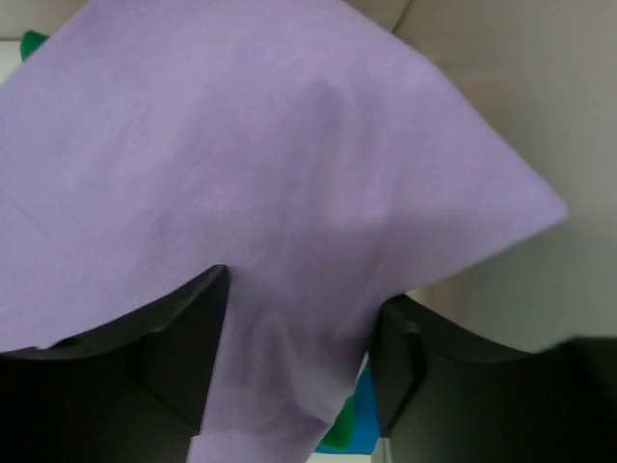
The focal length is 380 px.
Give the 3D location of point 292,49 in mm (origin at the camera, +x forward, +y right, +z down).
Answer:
(151, -7, -76)

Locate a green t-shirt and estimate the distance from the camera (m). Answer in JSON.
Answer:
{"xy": [336, 439], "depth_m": 0.206}

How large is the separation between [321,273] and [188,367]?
0.178 ft

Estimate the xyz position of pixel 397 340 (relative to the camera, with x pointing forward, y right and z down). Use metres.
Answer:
(0.089, 0.021, 0.025)

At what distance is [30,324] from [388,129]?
6.51 inches

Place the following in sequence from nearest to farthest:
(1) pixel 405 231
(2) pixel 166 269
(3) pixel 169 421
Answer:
(3) pixel 169 421
(1) pixel 405 231
(2) pixel 166 269

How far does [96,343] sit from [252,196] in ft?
0.273

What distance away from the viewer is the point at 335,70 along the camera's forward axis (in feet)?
0.473

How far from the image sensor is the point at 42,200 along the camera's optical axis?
0.164 m

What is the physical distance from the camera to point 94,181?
0.164 m

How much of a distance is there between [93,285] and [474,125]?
160mm

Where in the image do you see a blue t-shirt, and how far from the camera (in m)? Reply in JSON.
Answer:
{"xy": [363, 424], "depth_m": 0.249}

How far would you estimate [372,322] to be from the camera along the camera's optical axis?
0.118m

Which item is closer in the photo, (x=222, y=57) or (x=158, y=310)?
(x=158, y=310)

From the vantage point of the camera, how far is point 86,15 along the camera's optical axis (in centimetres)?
17.6

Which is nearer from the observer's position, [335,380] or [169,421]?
[169,421]

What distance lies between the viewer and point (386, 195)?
0.133 metres

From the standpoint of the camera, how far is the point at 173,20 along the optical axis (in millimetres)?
168

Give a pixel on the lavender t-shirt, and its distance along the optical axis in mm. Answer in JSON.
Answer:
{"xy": [290, 164], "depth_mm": 145}

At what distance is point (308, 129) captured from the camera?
5.68 inches
